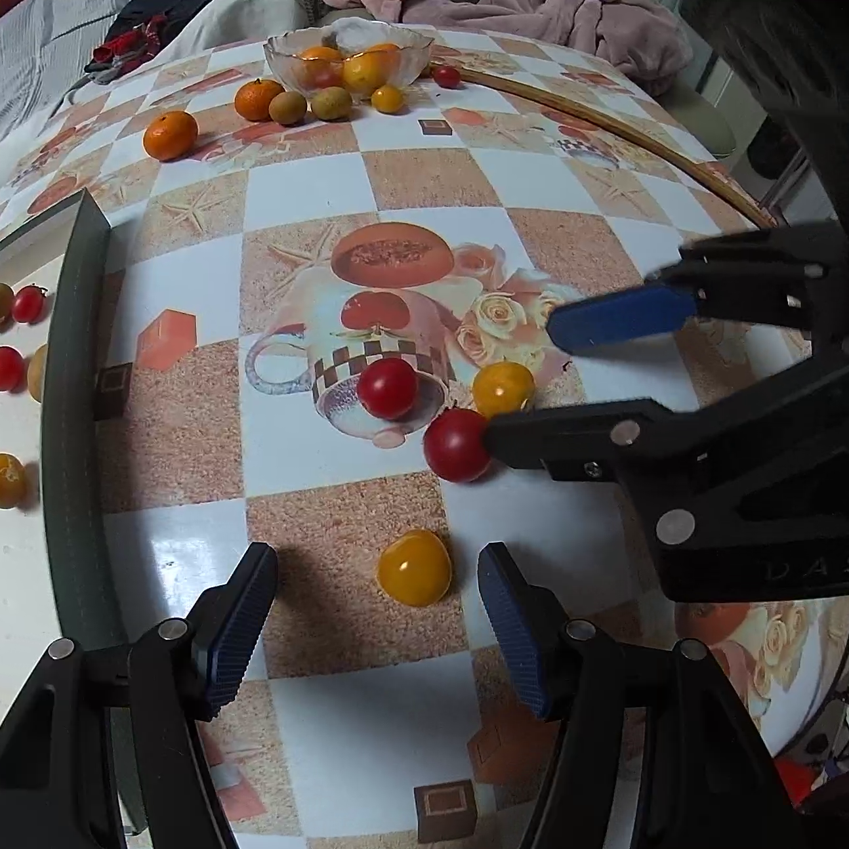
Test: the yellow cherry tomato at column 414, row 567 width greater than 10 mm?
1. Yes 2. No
1
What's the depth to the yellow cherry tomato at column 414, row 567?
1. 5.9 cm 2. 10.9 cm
2
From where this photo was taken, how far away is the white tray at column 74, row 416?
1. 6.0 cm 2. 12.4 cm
2
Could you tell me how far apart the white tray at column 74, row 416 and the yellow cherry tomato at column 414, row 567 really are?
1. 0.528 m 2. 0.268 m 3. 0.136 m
3
